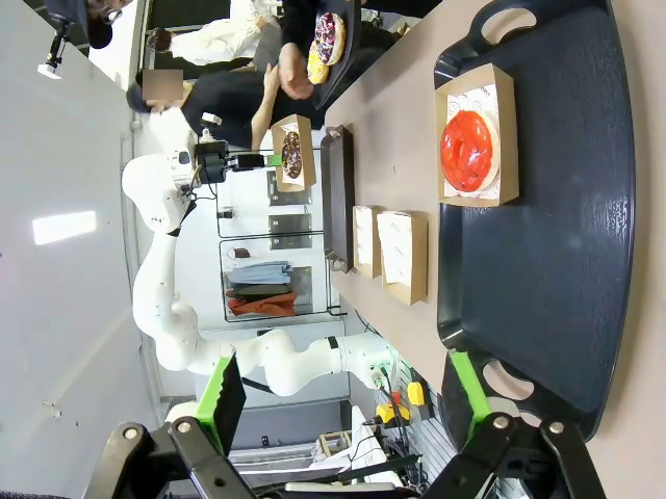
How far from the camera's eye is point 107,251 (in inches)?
131.98

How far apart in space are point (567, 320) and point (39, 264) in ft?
9.357

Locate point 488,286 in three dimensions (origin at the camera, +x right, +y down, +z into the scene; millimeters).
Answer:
(182, 32, 420)

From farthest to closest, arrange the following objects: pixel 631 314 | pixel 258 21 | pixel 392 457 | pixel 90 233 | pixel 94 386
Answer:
pixel 90 233, pixel 94 386, pixel 258 21, pixel 392 457, pixel 631 314

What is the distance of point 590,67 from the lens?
233 millimetres

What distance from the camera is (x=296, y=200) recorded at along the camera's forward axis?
14.630ft

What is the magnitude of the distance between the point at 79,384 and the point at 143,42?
150.28 inches

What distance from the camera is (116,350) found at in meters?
3.294

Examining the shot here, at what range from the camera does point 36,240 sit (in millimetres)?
2037

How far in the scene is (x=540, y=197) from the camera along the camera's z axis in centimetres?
32.2

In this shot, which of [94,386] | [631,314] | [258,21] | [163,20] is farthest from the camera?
[163,20]

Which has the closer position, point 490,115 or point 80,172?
point 490,115

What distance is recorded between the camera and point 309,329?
15.081 ft

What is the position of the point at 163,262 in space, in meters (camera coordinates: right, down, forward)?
(-0.435, 0.008, 0.895)

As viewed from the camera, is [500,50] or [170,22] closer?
[500,50]

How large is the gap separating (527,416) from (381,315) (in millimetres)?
473

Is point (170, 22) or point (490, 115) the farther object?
point (170, 22)

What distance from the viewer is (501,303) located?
1.303ft

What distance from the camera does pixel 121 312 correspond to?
358.0 centimetres

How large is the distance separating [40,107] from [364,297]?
2691mm

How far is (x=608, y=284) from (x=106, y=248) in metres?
3.980

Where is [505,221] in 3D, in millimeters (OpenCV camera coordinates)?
(185, -41, 380)

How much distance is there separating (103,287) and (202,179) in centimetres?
315.3
